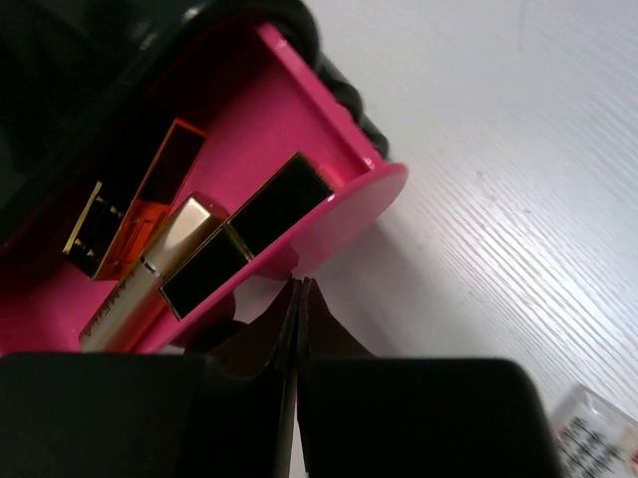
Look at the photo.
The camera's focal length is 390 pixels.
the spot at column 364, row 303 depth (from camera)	268mm
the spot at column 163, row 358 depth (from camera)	34mm
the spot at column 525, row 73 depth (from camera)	247mm
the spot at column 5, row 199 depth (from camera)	131mm
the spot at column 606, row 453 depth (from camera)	205mm
